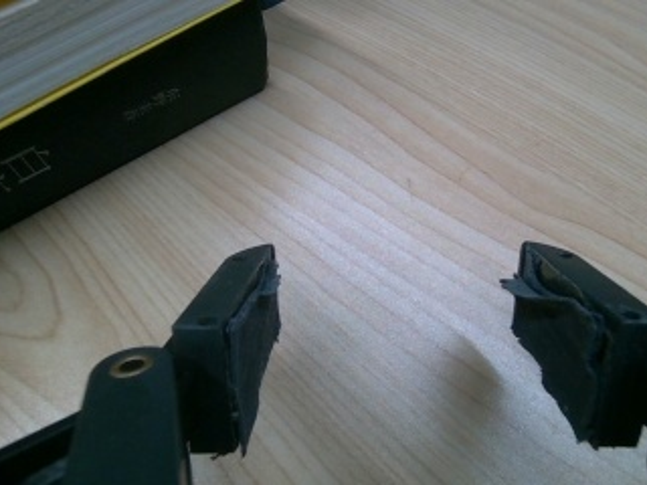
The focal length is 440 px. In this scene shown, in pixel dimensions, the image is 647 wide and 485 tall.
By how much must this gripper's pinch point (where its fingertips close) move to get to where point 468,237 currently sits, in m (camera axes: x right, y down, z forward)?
(0.026, -0.008, 0.021)

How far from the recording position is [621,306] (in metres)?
0.063

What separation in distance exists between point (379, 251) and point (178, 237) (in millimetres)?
59

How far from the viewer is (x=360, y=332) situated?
0.117m

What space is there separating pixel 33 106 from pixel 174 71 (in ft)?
0.133

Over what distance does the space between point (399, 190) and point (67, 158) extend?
9.8cm

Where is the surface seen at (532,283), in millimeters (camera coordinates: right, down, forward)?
(42, 8, 85)

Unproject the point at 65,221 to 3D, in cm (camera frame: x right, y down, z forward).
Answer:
(-7.6, -0.6, 13.6)

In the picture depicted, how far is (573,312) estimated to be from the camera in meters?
0.068

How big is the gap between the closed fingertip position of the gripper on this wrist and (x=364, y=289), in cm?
1.5

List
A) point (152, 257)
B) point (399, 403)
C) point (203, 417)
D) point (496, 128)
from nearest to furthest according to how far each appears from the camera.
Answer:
point (203, 417)
point (399, 403)
point (152, 257)
point (496, 128)

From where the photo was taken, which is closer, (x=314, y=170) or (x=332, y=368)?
(x=332, y=368)

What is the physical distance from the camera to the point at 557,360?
0.075 metres

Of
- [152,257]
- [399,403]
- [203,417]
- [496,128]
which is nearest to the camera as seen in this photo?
[203,417]

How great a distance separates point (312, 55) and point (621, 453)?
168mm

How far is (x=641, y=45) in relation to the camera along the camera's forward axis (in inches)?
7.38

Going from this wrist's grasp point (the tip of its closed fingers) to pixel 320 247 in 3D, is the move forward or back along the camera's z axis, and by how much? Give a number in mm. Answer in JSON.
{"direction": "forward", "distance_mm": 20}

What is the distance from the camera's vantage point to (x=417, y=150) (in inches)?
5.97

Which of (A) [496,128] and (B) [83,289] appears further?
(A) [496,128]

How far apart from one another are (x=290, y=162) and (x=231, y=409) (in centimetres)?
9.8

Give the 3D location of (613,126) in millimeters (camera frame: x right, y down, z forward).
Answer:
(111, -45, 159)

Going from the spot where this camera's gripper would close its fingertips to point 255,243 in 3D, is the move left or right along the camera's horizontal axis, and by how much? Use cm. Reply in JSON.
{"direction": "left", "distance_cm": 3.8}

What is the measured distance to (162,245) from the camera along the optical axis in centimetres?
13.1

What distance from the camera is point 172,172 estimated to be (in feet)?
0.479

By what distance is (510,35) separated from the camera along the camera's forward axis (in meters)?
0.190

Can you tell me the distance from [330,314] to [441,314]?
0.031 metres
